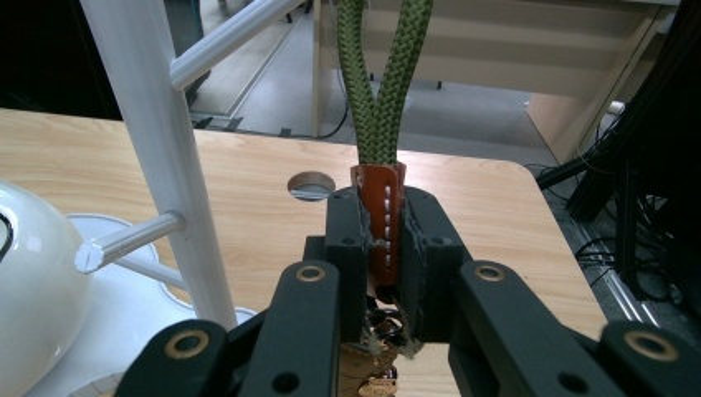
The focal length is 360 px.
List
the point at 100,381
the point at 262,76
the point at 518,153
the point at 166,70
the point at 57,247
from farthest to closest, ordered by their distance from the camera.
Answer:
1. the point at 262,76
2. the point at 518,153
3. the point at 100,381
4. the point at 57,247
5. the point at 166,70

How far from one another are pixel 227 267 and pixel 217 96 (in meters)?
1.807

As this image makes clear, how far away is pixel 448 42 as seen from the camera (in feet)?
4.515

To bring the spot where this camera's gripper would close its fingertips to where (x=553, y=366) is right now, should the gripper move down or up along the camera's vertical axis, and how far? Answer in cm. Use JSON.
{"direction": "down", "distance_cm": 1.7}

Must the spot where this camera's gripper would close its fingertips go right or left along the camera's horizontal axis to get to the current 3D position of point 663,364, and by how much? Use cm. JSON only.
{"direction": "right", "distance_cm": 3.6}

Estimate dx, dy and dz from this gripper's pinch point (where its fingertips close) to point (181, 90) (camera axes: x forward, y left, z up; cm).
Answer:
(0.2, 6.3, 4.1)

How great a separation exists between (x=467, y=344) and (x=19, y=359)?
0.664 ft

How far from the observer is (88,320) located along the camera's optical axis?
0.765ft

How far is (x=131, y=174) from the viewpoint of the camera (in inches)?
14.50

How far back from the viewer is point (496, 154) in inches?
66.68

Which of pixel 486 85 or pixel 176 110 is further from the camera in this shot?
pixel 486 85

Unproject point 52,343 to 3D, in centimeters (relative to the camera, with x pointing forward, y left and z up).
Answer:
(17.9, 14.9, -7.3)

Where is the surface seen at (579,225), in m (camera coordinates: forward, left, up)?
(1.345, -0.865, -0.104)

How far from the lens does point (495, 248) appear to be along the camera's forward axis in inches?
12.84

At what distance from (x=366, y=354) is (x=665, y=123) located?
1368 millimetres

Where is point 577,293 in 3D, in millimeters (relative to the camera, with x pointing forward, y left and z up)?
(295, -189, -79)

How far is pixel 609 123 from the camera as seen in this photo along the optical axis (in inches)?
63.84

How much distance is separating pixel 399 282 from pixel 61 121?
0.512 metres

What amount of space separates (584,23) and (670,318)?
3.365 feet

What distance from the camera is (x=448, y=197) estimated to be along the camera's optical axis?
377 mm

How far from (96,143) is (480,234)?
0.428 m

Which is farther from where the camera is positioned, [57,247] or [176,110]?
[57,247]

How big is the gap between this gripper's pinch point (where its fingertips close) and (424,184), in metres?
0.288

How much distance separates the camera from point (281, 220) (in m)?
0.333

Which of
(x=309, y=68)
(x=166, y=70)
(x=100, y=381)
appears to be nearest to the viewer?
(x=166, y=70)

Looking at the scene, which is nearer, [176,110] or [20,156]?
[176,110]

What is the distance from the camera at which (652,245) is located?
1.192 meters
